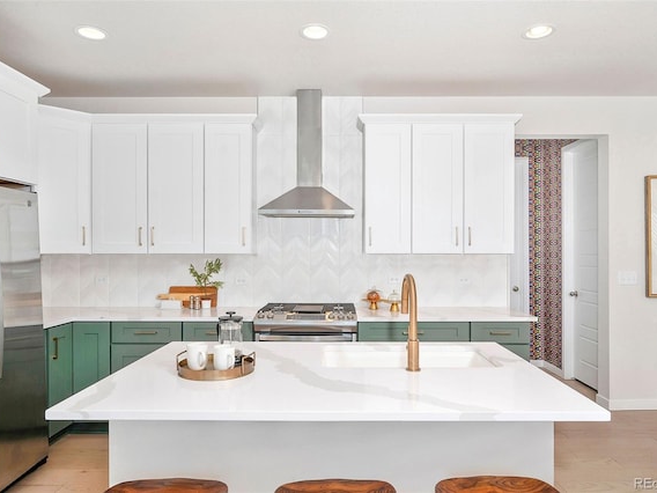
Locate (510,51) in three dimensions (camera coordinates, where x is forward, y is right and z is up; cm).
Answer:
(307, 116, 124)

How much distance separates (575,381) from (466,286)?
188 cm

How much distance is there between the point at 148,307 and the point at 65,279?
0.75 metres

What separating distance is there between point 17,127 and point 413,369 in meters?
2.64

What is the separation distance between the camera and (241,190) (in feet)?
12.3

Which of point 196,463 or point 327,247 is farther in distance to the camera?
point 327,247

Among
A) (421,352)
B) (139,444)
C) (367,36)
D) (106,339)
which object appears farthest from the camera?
(106,339)

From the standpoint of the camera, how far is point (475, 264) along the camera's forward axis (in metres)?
4.08

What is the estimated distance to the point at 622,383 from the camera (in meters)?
3.98

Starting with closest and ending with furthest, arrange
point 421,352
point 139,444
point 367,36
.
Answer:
point 139,444 < point 421,352 < point 367,36

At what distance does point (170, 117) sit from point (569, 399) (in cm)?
329

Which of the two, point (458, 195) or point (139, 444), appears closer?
point (139, 444)

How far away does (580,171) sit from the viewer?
4794 millimetres

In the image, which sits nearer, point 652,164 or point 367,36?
point 367,36

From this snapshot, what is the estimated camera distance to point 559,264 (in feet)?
16.7

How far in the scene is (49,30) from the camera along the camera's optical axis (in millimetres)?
2842

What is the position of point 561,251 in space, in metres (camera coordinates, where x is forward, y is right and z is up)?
(5.00, 2.42, -0.05)

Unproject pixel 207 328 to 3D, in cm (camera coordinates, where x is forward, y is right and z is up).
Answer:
(349, -86, -58)

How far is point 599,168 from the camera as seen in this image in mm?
4157

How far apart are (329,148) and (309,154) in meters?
0.26

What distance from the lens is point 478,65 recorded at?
3.32m

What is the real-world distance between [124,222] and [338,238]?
1677mm

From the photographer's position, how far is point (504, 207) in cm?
368
